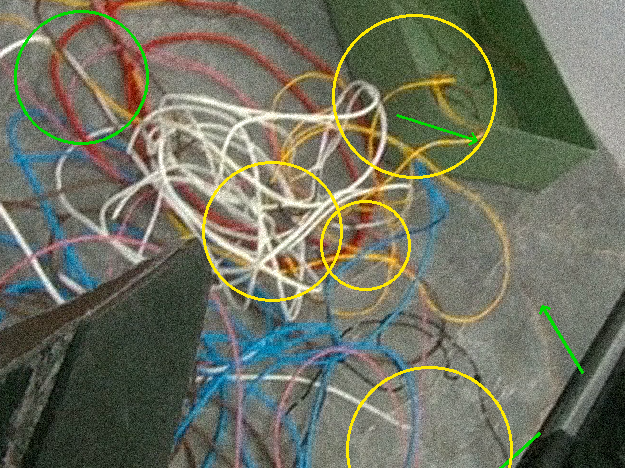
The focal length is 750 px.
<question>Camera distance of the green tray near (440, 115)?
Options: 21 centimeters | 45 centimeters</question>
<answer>45 centimeters</answer>
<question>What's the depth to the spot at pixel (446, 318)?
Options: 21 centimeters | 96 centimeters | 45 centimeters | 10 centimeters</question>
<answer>45 centimeters</answer>
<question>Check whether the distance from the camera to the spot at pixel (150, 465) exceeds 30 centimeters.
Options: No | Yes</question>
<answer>No</answer>
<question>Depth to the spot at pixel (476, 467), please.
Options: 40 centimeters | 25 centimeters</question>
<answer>40 centimeters</answer>
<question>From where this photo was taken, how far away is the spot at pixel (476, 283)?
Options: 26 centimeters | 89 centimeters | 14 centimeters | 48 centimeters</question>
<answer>48 centimeters</answer>
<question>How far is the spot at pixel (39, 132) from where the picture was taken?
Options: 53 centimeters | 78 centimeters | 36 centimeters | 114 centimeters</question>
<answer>36 centimeters</answer>
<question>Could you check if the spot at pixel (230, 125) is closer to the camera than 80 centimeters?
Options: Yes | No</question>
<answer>Yes</answer>
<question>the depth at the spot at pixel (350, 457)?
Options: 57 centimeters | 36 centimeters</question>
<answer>36 centimeters</answer>
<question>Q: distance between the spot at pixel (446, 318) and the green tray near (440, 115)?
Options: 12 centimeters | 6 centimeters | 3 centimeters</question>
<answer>12 centimeters</answer>
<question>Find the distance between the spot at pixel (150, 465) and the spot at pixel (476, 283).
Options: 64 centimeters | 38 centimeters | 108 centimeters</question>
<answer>38 centimeters</answer>
